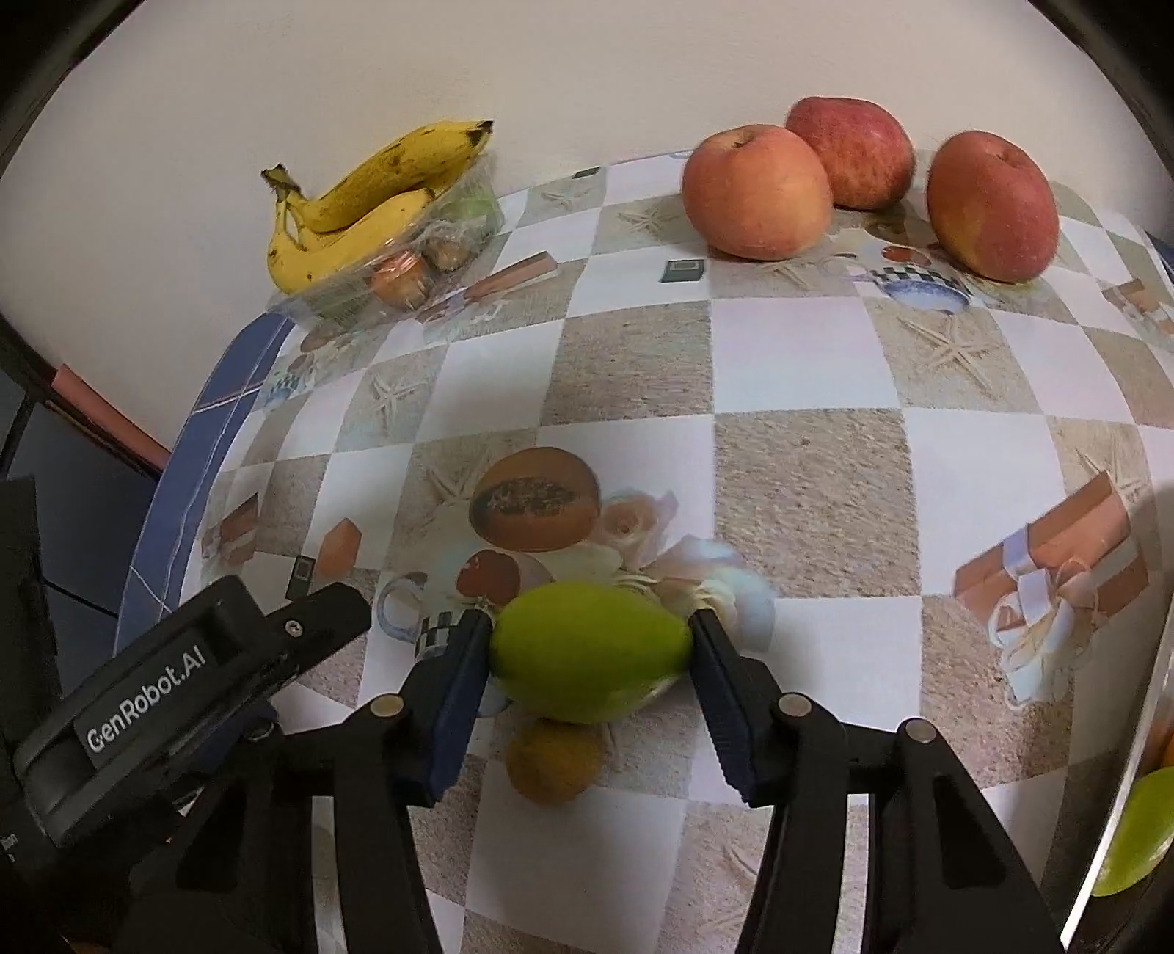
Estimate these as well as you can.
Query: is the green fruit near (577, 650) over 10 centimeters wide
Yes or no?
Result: No.
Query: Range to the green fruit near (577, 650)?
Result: 4.0 inches.
